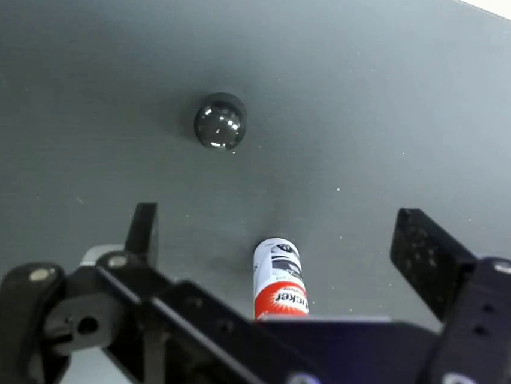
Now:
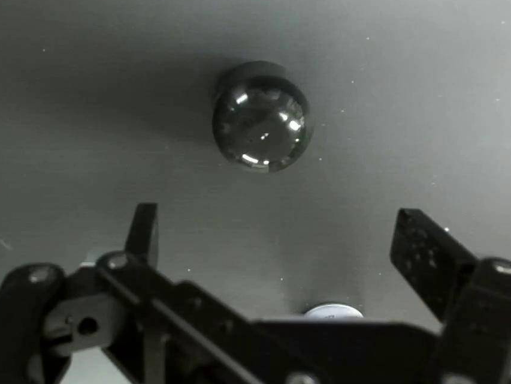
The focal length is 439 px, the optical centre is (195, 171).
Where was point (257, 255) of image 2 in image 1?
[228, 207]
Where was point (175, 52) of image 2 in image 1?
[176, 88]
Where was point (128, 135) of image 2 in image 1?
[151, 134]
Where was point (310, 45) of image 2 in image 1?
[248, 84]
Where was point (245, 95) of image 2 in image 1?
[210, 110]
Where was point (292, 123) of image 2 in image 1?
[233, 126]
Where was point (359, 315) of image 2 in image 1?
[292, 246]
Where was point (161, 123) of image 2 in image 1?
[169, 127]
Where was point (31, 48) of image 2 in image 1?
[99, 87]
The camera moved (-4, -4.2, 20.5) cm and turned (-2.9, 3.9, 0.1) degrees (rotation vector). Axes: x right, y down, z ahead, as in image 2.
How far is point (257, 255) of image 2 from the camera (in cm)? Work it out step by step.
Same point in image 1: (228, 207)
Lens distortion: small
Corrected for the turn = (228, 207) rotated by (2.9, -3.9, -0.1) degrees = (198, 185)
Parallax in y = 185 - 255 = -70 px
Pixels from centre = 185 - 171 = 14 px
Depth = (focal length * move down - pixels from centre * move ahead) / parallax = (439 * (-4.2) - 14 * 20.5) / (-70) = (-1843.8 - 287) / (-70) = -2130.8 / (-70) = 30.4 cm
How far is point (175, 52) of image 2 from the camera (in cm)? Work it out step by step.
Same point in image 1: (176, 88)
Lens distortion: small
Corrected for the turn = (176, 88) rotated by (2.9, -3.9, -0.1) degrees = (145, 64)
Parallax in x = 145 - 175 = -30 px
Pixels from centre = 145 - 195 = -50 px
Depth = (focal length * move right - pixels from centre * move ahead) / parallax = (439 * (-4) - (-50) * 20.5) / (-30) = (-1756 - (-1025)) / (-30) = -731 / (-30) = 24.4 cm
